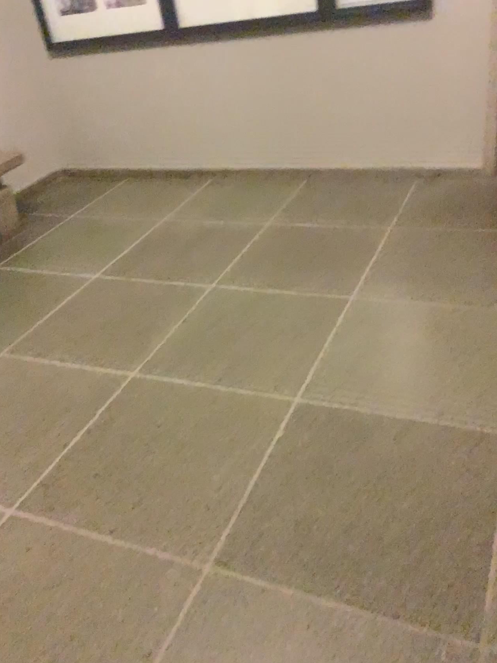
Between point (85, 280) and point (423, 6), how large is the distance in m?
2.20

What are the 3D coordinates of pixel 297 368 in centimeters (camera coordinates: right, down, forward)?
(18, 14, 230)

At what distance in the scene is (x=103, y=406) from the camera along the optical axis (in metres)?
2.27

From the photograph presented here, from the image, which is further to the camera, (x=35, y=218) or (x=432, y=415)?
(x=35, y=218)

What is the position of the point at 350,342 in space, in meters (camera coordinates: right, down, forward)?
(0.39, 0.04, 2.38)

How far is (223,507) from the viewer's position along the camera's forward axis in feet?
5.86

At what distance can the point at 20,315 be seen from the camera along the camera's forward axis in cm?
297

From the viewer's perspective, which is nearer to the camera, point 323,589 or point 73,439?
point 323,589

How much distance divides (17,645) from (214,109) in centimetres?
324

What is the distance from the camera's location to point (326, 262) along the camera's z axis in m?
2.94

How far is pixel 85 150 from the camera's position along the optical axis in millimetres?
4446

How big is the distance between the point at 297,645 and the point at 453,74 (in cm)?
292

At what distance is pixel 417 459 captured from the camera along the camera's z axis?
183cm

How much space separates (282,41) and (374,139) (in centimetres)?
75

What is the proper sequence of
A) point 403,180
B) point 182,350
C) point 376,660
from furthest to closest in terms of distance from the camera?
point 403,180 → point 182,350 → point 376,660

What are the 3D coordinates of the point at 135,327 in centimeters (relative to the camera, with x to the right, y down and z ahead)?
(-49, -2, 271)

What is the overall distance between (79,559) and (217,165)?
2.97 m

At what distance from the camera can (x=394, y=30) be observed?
10.7ft

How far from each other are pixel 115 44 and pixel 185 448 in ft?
9.80

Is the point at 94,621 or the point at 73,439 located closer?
the point at 94,621

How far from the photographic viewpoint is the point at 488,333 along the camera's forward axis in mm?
2282

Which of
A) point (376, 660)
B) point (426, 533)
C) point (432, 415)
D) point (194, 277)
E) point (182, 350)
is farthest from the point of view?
point (194, 277)

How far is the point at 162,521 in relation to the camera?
1.78 m
